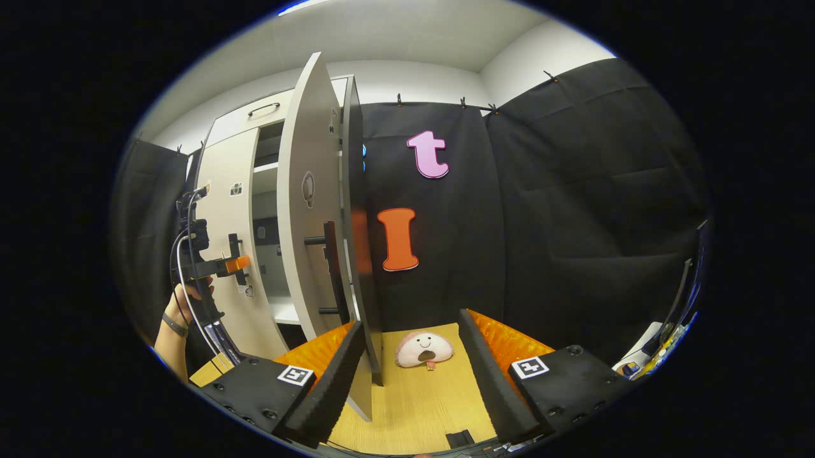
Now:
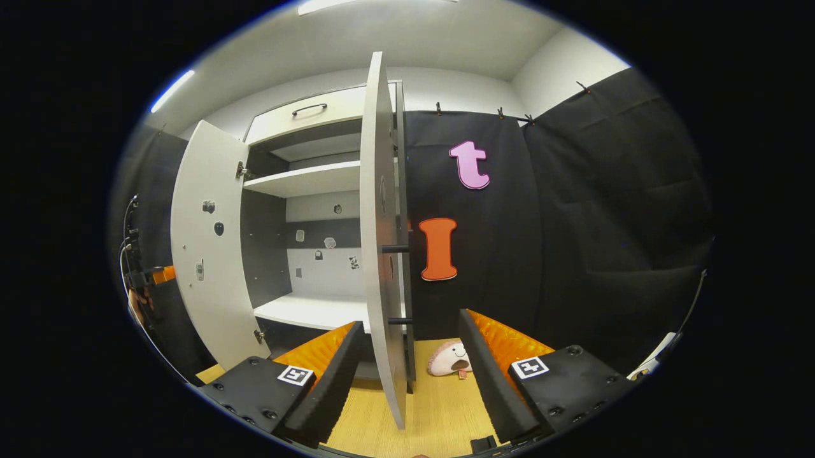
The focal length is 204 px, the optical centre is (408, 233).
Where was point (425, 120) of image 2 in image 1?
[385, 112]
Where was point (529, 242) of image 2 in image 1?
[491, 230]
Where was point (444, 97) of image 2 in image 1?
[410, 88]
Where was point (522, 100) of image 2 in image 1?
[489, 90]
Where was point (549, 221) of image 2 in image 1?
[512, 209]
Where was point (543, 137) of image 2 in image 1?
[506, 126]
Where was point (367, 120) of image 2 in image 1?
[289, 119]
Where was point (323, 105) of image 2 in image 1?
[276, 104]
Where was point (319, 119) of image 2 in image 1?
[271, 118]
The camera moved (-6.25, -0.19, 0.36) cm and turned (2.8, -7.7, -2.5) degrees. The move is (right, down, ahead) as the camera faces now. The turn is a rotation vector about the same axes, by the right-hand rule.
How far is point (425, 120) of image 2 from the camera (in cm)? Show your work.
In image 1: (385, 112)
Lens distortion: too large to triangulate
Estimated depth ≈ 95.0 cm
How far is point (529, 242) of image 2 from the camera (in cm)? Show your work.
In image 1: (491, 230)
Lens distortion: too large to triangulate
Estimated depth ≈ 86.2 cm
